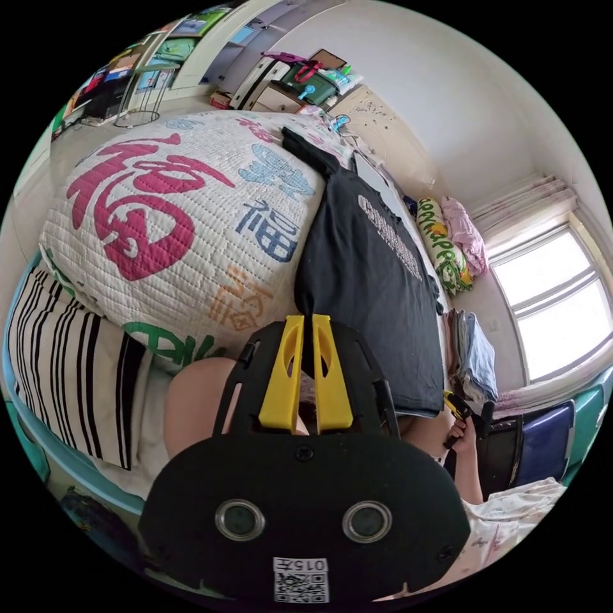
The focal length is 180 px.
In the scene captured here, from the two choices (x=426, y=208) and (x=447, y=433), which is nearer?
(x=447, y=433)

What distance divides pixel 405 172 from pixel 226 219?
2938mm

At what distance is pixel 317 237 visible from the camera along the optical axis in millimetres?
302

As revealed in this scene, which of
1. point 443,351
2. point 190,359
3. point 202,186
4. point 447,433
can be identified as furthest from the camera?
point 443,351

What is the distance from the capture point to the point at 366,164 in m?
1.207

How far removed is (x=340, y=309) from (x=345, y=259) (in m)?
0.120

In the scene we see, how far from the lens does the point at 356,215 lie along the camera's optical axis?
46.7cm

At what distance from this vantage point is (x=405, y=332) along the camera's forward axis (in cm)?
41.7

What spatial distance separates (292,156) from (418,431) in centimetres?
107.2

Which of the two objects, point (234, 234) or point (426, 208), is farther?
point (426, 208)

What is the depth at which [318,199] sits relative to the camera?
0.394m

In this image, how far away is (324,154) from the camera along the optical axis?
0.537 m

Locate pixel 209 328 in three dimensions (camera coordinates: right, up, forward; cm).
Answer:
(-14.1, -2.4, 22.9)

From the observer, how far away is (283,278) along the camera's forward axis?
23.6 cm

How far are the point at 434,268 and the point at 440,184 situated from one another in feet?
5.172

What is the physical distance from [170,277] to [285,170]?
372mm

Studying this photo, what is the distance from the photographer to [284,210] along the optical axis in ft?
0.956

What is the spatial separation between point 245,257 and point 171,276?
0.311ft

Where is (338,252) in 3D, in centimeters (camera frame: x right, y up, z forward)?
(5.7, 11.5, 33.5)

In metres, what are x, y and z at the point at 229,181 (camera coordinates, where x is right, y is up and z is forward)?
(-0.127, 0.207, 0.222)

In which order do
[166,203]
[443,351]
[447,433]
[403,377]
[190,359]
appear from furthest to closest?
[443,351] > [447,433] > [403,377] > [190,359] > [166,203]

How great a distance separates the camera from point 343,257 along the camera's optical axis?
33.9 centimetres

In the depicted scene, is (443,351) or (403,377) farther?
(443,351)
